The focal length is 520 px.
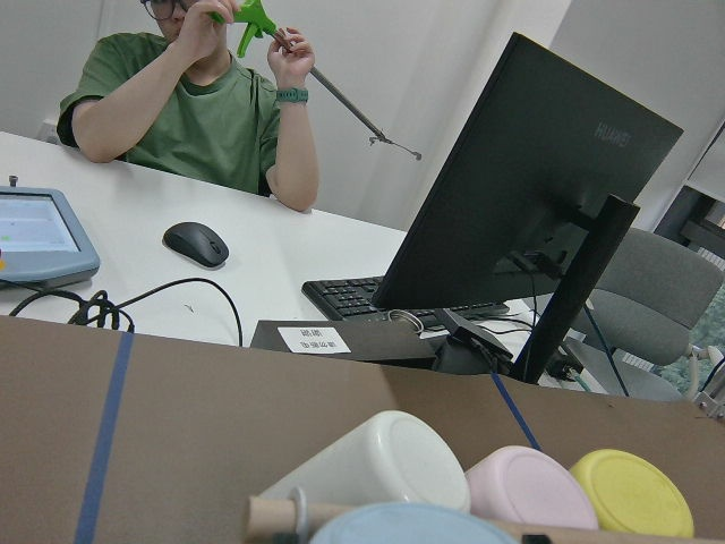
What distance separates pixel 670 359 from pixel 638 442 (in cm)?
149.1

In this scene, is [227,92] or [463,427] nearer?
[463,427]

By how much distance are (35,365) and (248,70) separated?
986mm

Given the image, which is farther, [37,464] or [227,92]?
[227,92]

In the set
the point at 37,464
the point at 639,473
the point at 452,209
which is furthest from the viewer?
the point at 452,209

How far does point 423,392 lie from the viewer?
1.789ft

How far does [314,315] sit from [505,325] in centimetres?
41.3

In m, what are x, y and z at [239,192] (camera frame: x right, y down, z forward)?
(-0.266, -0.168, 1.123)

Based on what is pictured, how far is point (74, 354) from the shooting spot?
0.416 metres

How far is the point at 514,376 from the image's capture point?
758mm

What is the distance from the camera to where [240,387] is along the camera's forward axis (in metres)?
0.454

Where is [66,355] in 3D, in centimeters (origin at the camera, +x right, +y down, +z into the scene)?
(-23.5, 6.7, 41.2)

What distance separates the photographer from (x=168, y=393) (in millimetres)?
417

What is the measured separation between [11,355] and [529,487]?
376mm

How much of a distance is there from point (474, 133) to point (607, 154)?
27.9 centimetres

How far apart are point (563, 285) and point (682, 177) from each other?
1904 millimetres

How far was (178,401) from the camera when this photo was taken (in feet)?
1.358

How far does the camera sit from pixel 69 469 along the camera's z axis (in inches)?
13.06

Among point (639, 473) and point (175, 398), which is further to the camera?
point (175, 398)

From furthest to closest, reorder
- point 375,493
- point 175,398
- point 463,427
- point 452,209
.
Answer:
point 452,209 > point 463,427 > point 175,398 > point 375,493

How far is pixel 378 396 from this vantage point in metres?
0.514

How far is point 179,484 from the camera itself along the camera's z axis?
0.351 meters

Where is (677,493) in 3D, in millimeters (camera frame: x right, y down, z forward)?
(155, 110, 257)
